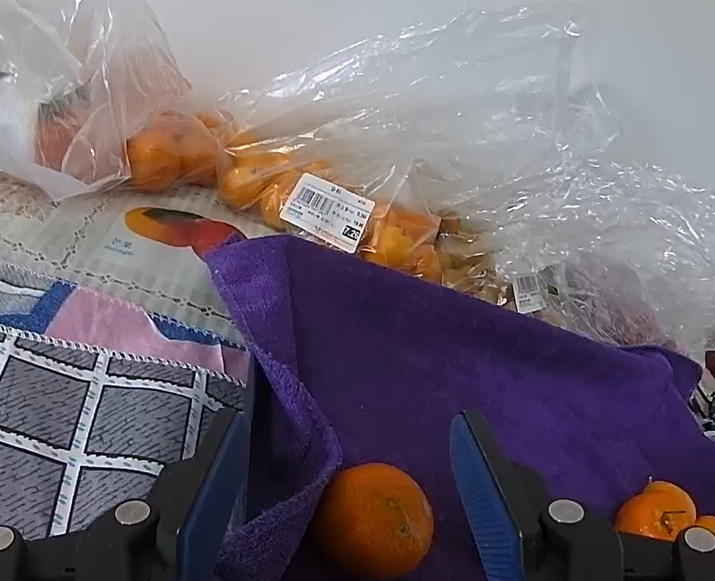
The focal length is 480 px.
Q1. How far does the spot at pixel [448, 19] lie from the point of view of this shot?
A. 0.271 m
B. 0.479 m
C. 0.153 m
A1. A. 0.271 m

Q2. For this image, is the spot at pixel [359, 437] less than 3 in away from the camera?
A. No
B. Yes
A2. A. No

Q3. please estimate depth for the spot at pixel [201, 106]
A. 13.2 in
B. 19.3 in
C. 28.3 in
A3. A. 13.2 in

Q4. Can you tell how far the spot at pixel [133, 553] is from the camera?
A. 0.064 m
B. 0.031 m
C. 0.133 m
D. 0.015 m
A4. A. 0.064 m

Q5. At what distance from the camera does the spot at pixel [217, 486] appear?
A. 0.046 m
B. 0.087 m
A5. B. 0.087 m

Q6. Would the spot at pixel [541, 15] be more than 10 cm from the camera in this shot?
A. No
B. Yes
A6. B. Yes

